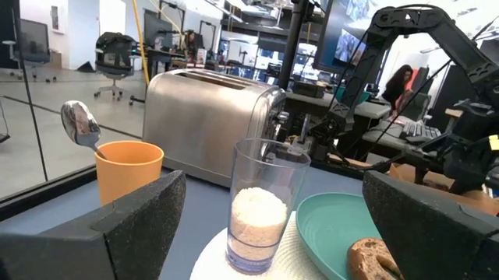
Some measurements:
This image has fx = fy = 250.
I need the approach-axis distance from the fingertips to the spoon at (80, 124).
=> 17.2 centimeters
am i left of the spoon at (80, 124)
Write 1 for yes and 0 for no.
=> 0
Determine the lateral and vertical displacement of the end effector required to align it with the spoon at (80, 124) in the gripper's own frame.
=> left by 20.2 centimeters; down by 2.2 centimeters
